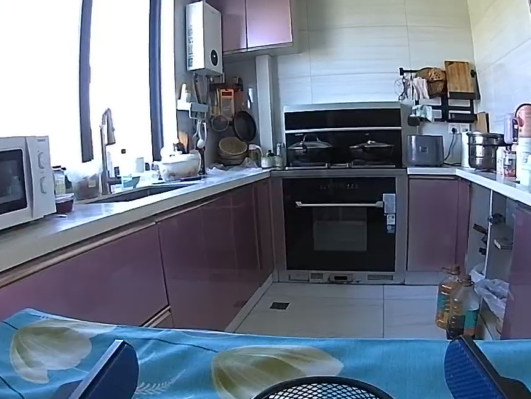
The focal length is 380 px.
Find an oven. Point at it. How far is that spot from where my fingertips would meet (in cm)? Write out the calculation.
Where the fingertips would meet: pixel (292, 342), depth ≈ 12.9 cm
Oven: pixel (339, 221), depth ≈ 248.1 cm
Forward = object depth - fingertip depth = 248.1 - 12.9 = 235.2 cm
Right of the fingertips ≈ 33.3 cm
Down from the fingertips ≈ -14.5 cm
Straight-line distance = √(forward² + right² + down²) = √(235.2² + 33.3² + (-14.5)²) = 238.0 cm
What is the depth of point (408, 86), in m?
2.616
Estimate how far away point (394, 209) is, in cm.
235.7
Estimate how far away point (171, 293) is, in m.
1.316
